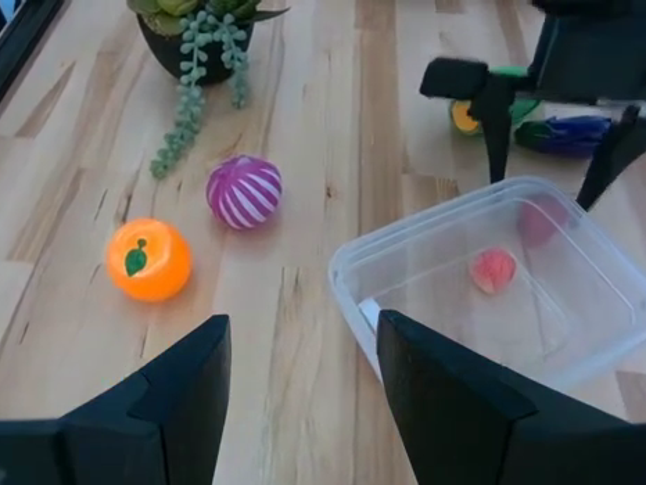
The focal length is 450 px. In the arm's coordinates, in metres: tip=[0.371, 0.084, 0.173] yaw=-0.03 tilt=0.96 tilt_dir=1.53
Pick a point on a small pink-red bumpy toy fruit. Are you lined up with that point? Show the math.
Small pink-red bumpy toy fruit: at (492, 269)
Going straight down, the gripper lands at: (276, 466)
Gap right in the picture ≈ 0.148 m
Gap up in the picture ≈ 0.116 m
Picture right, in the arm's axes = (cos(yaw), sin(yaw)) = (cos(-0.03), sin(-0.03)) = (1.000, -0.030)
Picture up, in the arm's axes = (-sin(yaw), cos(yaw)) = (0.030, 1.000)
Move = gap right · picture right + gap up · picture up = 0.148 · (1.000, -0.030) + 0.116 · (0.030, 1.000) = (0.151, 0.112) m
Target = tip + move = (0.371, 0.084) + (0.151, 0.112) = (0.522, 0.196) m
Length of the move = √(0.151² + 0.112²) = 0.188 m
Lined up (within 0.02 m)? 0.188 ≥ 0.02, so no
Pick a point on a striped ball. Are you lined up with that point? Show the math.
Striped ball: at (246, 178)
Going straight down, the gripper lands at: (276, 466)
Gap right in the picture ≈ -0.019 m
Gap up in the picture ≈ 0.169 m
Picture right, in the arm's axes = (cos(yaw), sin(yaw)) = (cos(-0.03), sin(-0.03)) = (1.000, -0.030)
Picture up, in the arm's axes = (-sin(yaw), cos(yaw)) = (0.030, 1.000)
Move = gap right · picture right + gap up · picture up = -0.019 · (1.000, -0.030) + 0.169 · (0.030, 1.000) = (-0.014, 0.170) m
Target = tip + move = (0.371, 0.084) + (-0.014, 0.170) = (0.357, 0.254) m
Length of the move = √((-0.014)² + 0.170²) = 0.171 m
Lined up (within 0.02 m)? 0.171 ≥ 0.02, so no
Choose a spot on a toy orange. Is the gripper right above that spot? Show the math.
Toy orange: at (147, 248)
Going straight down, the gripper lands at: (276, 466)
Gap right in the picture ≈ -0.078 m
Gap up in the picture ≈ 0.113 m
Picture right, in the arm's axes = (cos(yaw), sin(yaw)) = (cos(-0.03), sin(-0.03)) = (1.000, -0.030)
Picture up, in the arm's axes = (-sin(yaw), cos(yaw)) = (0.030, 1.000)
Move = gap right · picture right + gap up · picture up = -0.078 · (1.000, -0.030) + 0.113 · (0.030, 1.000) = (-0.075, 0.115) m
Target = tip + move = (0.371, 0.084) + (-0.075, 0.115) = (0.296, 0.199) m
Length of the move = √((-0.075)² + 0.115²) = 0.137 m
Lined up (within 0.02 m)? 0.137 ≥ 0.02, so no
